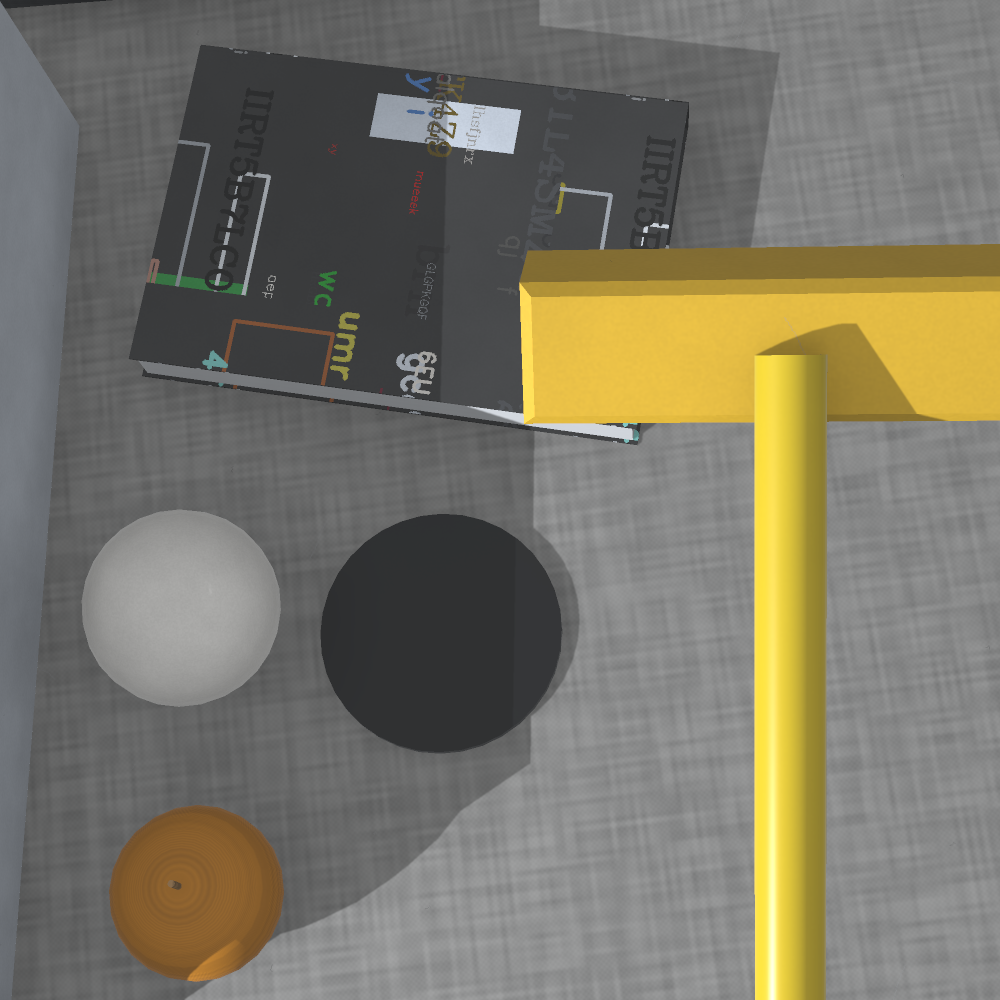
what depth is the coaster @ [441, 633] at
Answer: Approx. 77.1 cm.
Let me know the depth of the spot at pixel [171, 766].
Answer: Approx. 77.0 cm.
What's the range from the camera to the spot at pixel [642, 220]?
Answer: Approx. 79.0 cm.
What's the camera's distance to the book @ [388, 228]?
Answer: Approx. 79.8 cm.
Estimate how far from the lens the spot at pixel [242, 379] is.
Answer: Approx. 79.9 cm.
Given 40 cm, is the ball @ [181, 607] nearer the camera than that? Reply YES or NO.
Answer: NO.
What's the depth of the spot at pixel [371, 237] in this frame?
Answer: Approx. 79.8 cm.
